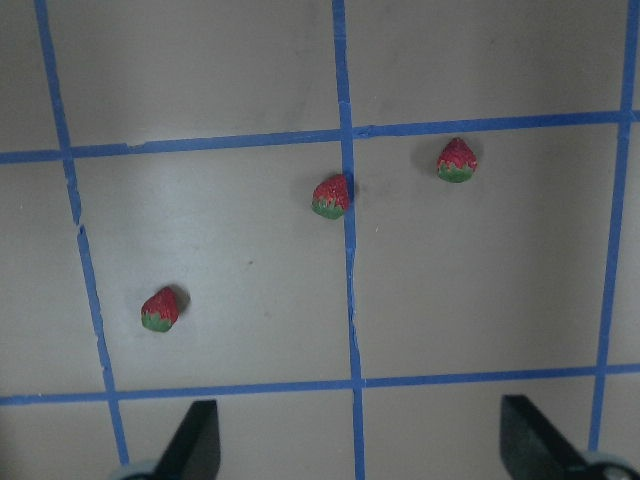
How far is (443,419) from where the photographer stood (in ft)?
1.533

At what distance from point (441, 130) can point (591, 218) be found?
15.8 centimetres

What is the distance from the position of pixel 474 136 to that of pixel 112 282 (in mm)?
351

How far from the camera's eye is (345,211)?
0.392 m

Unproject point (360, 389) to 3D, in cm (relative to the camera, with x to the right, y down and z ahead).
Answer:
(3.9, 14.6, 46.0)

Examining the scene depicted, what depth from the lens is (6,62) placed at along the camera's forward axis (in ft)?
1.260

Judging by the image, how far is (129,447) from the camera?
47.8 centimetres

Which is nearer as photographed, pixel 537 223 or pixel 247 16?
pixel 247 16

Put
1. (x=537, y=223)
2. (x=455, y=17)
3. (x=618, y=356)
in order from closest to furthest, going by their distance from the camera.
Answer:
(x=455, y=17) → (x=537, y=223) → (x=618, y=356)

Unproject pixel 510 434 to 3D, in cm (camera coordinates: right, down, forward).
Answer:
(5.6, 5.7, 13.8)

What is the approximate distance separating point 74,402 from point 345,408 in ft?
0.892

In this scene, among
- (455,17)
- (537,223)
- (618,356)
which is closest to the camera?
(455,17)

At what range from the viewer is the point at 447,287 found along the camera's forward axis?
43.2cm

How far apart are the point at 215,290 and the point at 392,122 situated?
0.220m

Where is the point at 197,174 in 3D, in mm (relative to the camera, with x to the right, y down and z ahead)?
(-108, -59, 407)

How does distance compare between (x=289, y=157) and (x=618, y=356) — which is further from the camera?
(x=618, y=356)

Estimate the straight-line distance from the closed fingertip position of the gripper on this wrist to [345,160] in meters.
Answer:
0.275

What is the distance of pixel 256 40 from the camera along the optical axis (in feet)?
1.246

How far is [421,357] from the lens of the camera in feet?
1.478

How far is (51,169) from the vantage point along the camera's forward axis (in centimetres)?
40.6

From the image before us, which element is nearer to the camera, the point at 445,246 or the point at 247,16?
the point at 247,16

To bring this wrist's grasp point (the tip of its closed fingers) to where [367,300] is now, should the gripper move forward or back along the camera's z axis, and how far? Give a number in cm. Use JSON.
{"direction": "forward", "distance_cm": 27.6}

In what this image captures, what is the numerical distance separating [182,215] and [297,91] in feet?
0.488

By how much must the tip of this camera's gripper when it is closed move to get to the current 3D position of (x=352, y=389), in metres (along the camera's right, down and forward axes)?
(0.019, 0.089, 0.299)

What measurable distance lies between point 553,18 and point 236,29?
0.256 m

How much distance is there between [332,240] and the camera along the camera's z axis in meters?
0.422

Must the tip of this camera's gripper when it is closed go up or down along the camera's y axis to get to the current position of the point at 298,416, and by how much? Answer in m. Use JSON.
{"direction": "down", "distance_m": 0.118}
